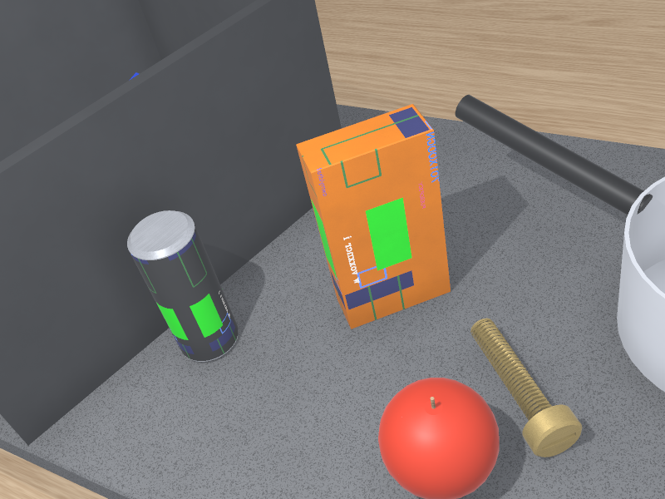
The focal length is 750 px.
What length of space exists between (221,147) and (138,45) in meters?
0.306

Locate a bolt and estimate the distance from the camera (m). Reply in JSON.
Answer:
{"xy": [544, 418], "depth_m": 0.504}

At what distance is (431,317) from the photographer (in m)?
0.631

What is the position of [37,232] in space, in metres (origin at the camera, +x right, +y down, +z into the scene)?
(-0.214, -0.012, 0.540)

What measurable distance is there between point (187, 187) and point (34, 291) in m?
0.148

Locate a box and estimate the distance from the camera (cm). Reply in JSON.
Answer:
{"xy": [379, 213], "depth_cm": 56.1}

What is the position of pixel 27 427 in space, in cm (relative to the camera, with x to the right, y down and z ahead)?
(-24.7, 14.5, 60.4)

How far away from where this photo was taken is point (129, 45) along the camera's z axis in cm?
86.1

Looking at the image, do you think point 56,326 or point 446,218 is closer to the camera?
point 56,326

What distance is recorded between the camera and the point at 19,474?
4.695 feet

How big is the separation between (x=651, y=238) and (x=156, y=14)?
0.573 meters

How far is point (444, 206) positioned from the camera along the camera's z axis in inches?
28.54

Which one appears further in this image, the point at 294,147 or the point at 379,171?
the point at 294,147

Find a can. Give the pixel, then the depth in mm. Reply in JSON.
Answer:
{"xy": [184, 284], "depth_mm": 572}

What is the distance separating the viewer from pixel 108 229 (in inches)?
23.02

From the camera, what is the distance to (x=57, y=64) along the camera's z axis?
807mm

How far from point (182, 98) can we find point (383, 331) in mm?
251

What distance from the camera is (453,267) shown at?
666 millimetres

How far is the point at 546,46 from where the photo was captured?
7.053 feet
